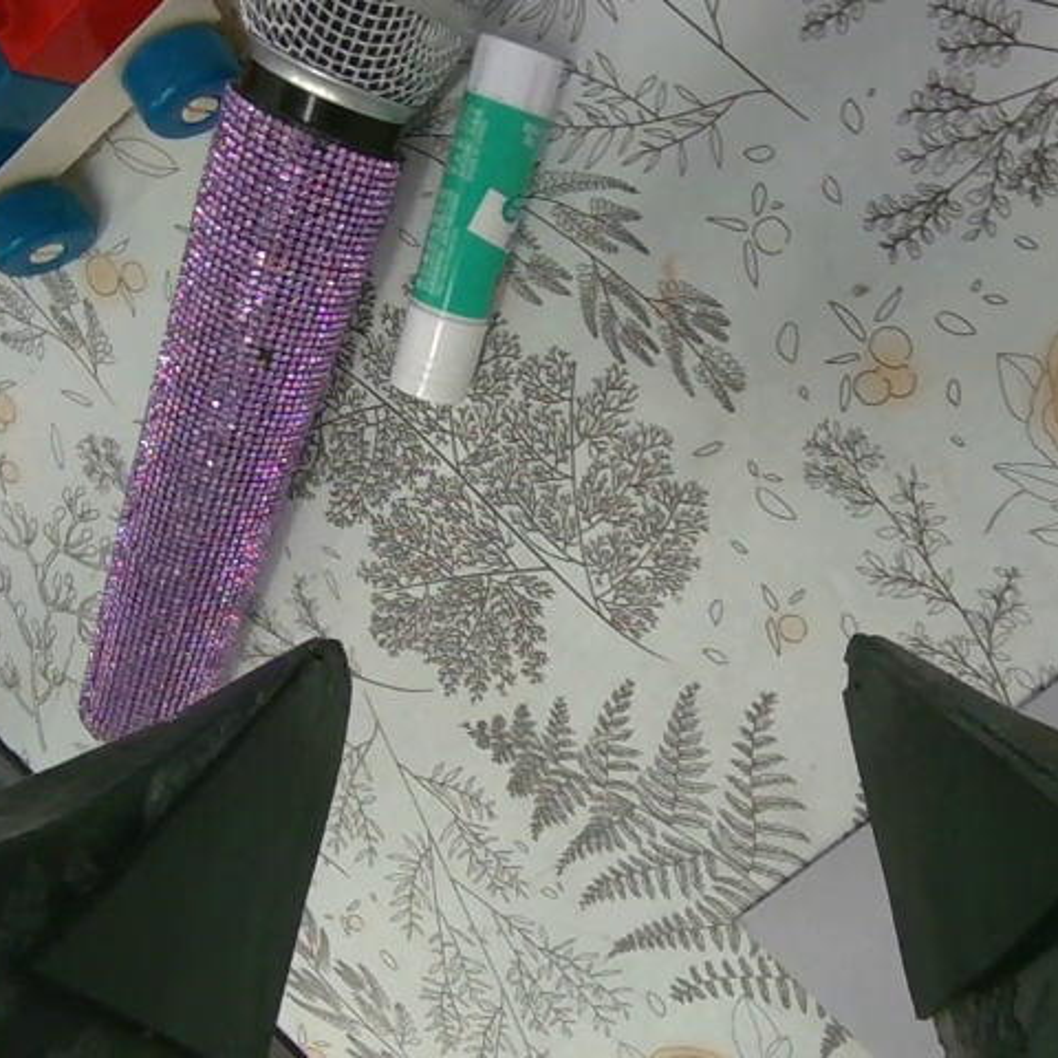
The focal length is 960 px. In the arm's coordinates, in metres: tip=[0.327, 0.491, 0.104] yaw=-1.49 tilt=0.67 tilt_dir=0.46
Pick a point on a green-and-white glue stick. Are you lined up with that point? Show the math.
Green-and-white glue stick: at (510, 100)
Going straight down, the gripper lands at: (707, 516)
Gap right in the picture ≈ -0.041 m
Gap up in the picture ≈ 0.096 m
Picture right, in the arm's axes = (cos(yaw), sin(yaw)) = (cos(-1.49), sin(-1.49)) = (0.081, -0.997)
Picture up, in the arm's axes = (-sin(yaw), cos(yaw)) = (0.997, 0.081)
Move = gap right * picture right + gap up * picture up = -0.041 * (0.081, -0.997) + 0.096 * (0.997, 0.081) = (0.092, 0.049) m
New position = tip + move = (0.327, 0.491) + (0.092, 0.049) = (0.419, 0.540) m
Length of the move = sqrt(0.092^2 + 0.049^2) = 0.104 m
Lined up (within 0.02 m)? 0.104 >= 0.02, so no
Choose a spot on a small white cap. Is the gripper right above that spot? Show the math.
Small white cap: at (437, 347)
Going straight down, the gripper lands at: (707, 516)
Gap right in the picture ≈ -0.062 m
Gap up in the picture ≈ 0.043 m
Picture right, in the arm's axes = (cos(yaw), sin(yaw)) = (cos(-1.49), sin(-1.49)) = (0.081, -0.997)
Picture up, in the arm's axes = (-sin(yaw), cos(yaw)) = (0.997, 0.081)
Move = gap right * picture right + gap up * picture up = -0.062 * (0.081, -0.997) + 0.043 * (0.997, 0.081) = (0.038, 0.065) m
New position = tip + move = (0.327, 0.491) + (0.038, 0.065) = (0.365, 0.556) m
Length of the move = sqrt(0.038^2 + 0.065^2) = 0.075 m
Lined up (within 0.02 m)? 0.075 >= 0.02, so no
